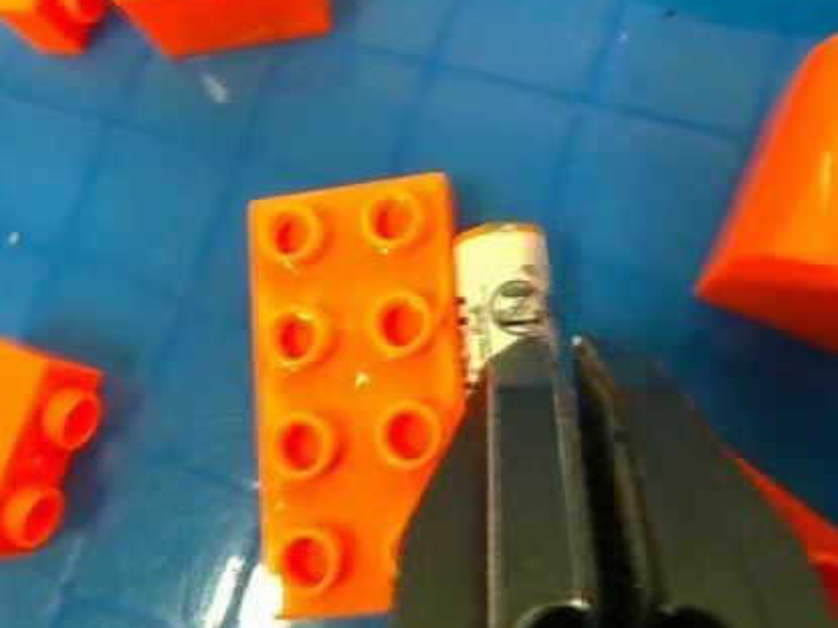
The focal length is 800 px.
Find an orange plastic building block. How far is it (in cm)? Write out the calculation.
Pixel: (360, 392)
Edge pixels: (350, 186), (369, 609)
Size in pixels = sqrt((369 - 350)^2 + (609 - 186)^2) = 423 px
Physical size: about 6.3 cm
Depth = focal length * physical size / size in pixels = 800 * 6.3 / 423 = 11.9 cm
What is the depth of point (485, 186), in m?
0.135
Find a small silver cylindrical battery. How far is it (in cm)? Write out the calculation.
Pixel: (503, 267)
Edge pixels: (458, 307), (551, 299)
Size in pixels = sqrt((551 - 458)^2 + (307 - 299)^2) = 93 px
Physical size: about 1.4 cm
Depth = focal length * physical size / size in pixels = 800 * 1.4 / 93 = 12.0 cm
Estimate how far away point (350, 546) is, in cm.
11.4
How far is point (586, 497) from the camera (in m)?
0.069
